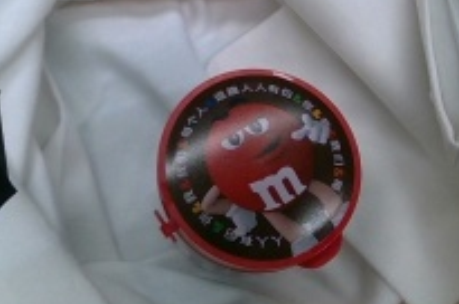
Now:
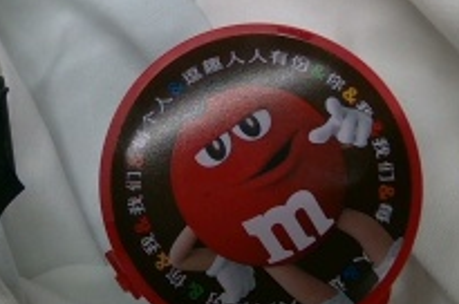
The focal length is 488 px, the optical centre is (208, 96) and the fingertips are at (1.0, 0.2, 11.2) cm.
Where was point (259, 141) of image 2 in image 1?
[261, 136]
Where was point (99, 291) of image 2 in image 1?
[124, 279]
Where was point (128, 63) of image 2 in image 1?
[152, 113]
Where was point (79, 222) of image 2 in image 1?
[106, 231]
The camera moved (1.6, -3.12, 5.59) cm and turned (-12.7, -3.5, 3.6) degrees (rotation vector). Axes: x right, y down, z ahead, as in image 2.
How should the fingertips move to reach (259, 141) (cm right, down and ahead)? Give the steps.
Match in image 1: (261, 136)
Lens distortion: small
With the camera's turn undone = (261, 136) rotated by (12.7, 3.5, -3.6) degrees = (291, 23)
Shift in y = 23 - 141 = -118 px
Pixels from centre = 23 - 96 = -73 px
Depth = (focal length × move down - pixels from centre × move ahead) / shift = (488 × (-3.12) - (-73) × 5.59) / (-118) = (-1522.56 - (-408.07)) / (-118) = -1114.49 / (-118) = 9.4 cm
Right of the camera = (x - centre x) × depth / focal length = (259 - 208) × 9.4 / 488 = 1.0 cm
Down from the camera = (y - centre y) × depth / focal length = (141 - 96) × 9.4 / 488 = 0.9 cm
From the fingertips = (right, down, depth) - fingertips = (1.0, 0.9, 9.4) - (1.0, 0.2, 11.2) = (0.0, 0.7, -1.8) cm
Is that point where the fingertips would close? yes
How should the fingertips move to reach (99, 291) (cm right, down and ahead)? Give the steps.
Match in image 1: (124, 279)
Lens distortion: small
With the camera's turn undone = (124, 279) rotated by (12.7, 3.5, -3.6) degrees = (166, 166)
Shift in y = 166 - 291 = -125 px
Pixels from centre = 166 - 96 = 70 px
Depth = (focal length × move down - pixels from centre × move ahead) / shift = (488 × (-3.12) - 70 × 5.59) / (-125) = (-1522.56 - 391.3) / (-125) = -1913.86 / (-125) = 15.3 cm
Right of the camera = (x - centre x) × depth / focal length = (99 - 208) × 15.3 / 488 = -3.4 cm
Down from the camera = (y - centre y) × depth / focal length = (291 - 96) × 15.3 / 488 = 6.1 cm
From the fingertips = (right, down, depth) - fingertips = (-3.4, 6.1, 15.3) - (1.0, 0.2, 11.2) = (-4.4, 5.9, 4.1) cm
Is that point where the fingertips would close? no
